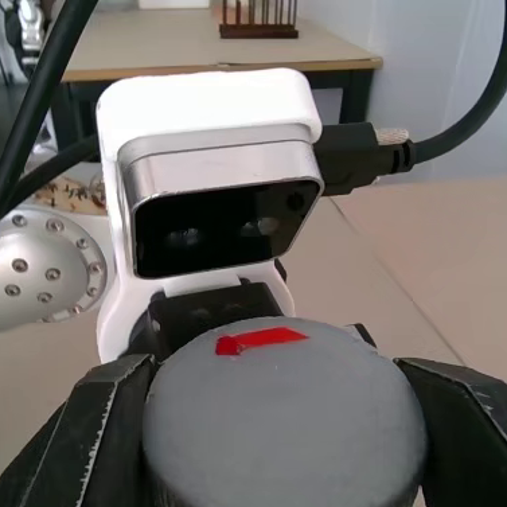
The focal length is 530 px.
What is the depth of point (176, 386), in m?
0.093
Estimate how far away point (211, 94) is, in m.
0.110
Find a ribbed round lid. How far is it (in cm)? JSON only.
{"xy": [281, 431], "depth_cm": 8.3}
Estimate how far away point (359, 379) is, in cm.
9.2
